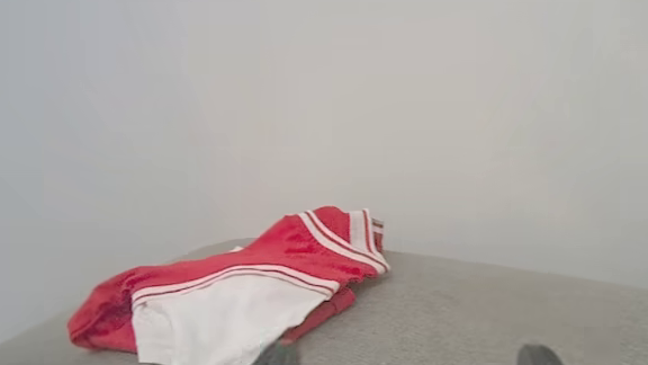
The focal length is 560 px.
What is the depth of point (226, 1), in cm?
64.9
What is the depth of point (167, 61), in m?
0.71
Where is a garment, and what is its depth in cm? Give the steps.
Pixel: (236, 304)
Edges: (133, 352), (388, 263)
Apparent size = √((388 - 133)² + (352 - 263)²) = 270 px
Physical size ≈ 20.5 cm
Depth = focal length · physical size / apparent size = 560 · 20.5 / 270 = 42.5 cm
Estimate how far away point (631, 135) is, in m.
0.53
